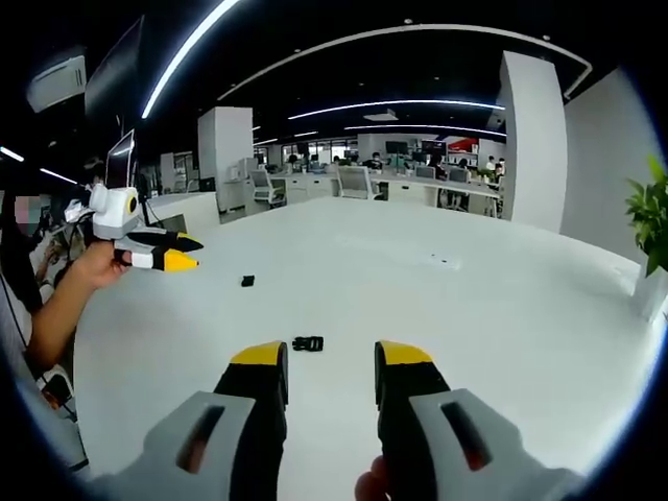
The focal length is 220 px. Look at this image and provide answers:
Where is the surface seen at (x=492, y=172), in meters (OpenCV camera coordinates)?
(3.385, -1.619, 3.595)

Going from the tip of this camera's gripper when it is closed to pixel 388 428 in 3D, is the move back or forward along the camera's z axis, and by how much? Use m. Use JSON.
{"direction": "back", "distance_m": 0.067}

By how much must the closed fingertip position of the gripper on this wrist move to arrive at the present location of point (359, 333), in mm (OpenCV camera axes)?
(19, 40, 109)

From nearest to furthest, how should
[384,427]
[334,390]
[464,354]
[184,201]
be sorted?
[384,427] < [334,390] < [464,354] < [184,201]

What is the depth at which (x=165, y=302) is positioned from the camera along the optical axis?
0.280 metres

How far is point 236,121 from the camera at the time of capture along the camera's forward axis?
12.683 feet

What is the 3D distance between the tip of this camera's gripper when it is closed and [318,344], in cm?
10.3

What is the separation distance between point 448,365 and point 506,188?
9.177 ft

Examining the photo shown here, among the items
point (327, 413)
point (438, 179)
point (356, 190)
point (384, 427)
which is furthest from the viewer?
point (438, 179)

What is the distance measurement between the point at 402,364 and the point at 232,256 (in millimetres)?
447

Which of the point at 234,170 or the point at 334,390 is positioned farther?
the point at 234,170

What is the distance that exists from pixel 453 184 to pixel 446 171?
1.499 m

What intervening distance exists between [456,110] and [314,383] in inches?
218.23

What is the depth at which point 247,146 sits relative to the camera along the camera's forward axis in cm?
423.6

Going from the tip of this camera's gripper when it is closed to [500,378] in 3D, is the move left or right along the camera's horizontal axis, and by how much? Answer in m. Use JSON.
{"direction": "right", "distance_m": 0.157}

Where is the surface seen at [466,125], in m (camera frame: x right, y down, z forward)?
(3.060, -2.831, 3.814)

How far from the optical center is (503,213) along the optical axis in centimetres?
208.9

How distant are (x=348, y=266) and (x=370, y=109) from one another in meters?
5.246

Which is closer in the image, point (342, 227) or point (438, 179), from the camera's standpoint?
point (342, 227)

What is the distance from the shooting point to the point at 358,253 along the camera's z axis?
1.471 ft

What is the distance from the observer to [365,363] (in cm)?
19.5

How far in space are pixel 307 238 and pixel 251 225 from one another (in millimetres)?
244

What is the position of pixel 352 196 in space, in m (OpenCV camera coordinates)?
(0.223, -0.600, 2.489)

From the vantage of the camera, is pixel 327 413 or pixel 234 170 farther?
pixel 234 170

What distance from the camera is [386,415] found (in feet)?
0.213

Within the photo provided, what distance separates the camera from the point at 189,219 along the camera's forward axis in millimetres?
1726

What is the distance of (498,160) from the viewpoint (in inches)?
147.72
